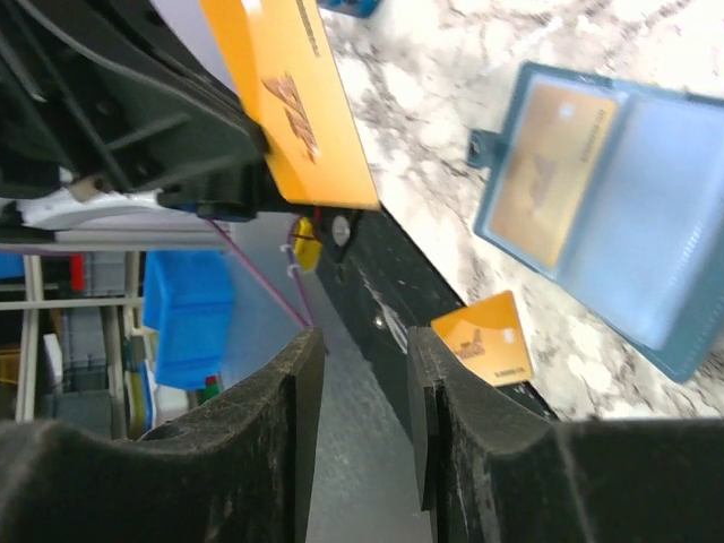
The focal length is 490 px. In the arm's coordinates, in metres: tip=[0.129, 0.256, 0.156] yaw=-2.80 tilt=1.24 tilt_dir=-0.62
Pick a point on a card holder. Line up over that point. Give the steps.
Card holder: pixel (700, 166)
Going straight down, the gripper lands at: (616, 316)
Gap right in the image ~ 0.036 m
Gap up in the image ~ 0.059 m
Image right, in the arm's axes = (cos(yaw), sin(yaw)) = (cos(-2.80), sin(-2.80)) = (-0.942, -0.335)
Image up, in the arm's axes = (-sin(yaw), cos(yaw)) = (0.335, -0.942)
Move = gap right * image right + gap up * image up = 0.036 * (-0.942, -0.335) + 0.059 * (0.335, -0.942) = (-0.014, -0.068) m
Goal = tip + move = (0.129, 0.256) + (-0.014, -0.068) = (0.115, 0.188) m
Length of the move = sqrt((-0.014)**2 + (-0.068)**2) = 0.069 m
Already lined up (within 0.02 m)? 0.069 >= 0.02, so no
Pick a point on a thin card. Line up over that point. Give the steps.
Thin card: pixel (567, 119)
Going straight down, the gripper lands at: (616, 316)
Gap right in the image ~ -0.031 m
Gap up in the image ~ 0.098 m
Image right, in the arm's axes = (cos(yaw), sin(yaw)) = (cos(-2.80), sin(-2.80)) = (-0.942, -0.335)
Image up, in the arm's axes = (-sin(yaw), cos(yaw)) = (0.335, -0.942)
Move = gap right * image right + gap up * image up = -0.031 * (-0.942, -0.335) + 0.098 * (0.335, -0.942) = (0.062, -0.082) m
Goal = tip + move = (0.129, 0.256) + (0.062, -0.082) = (0.191, 0.174) m
Length of the move = sqrt(0.062**2 + (-0.082)**2) = 0.103 m
Already lined up (within 0.02 m)? 0.103 >= 0.02, so no
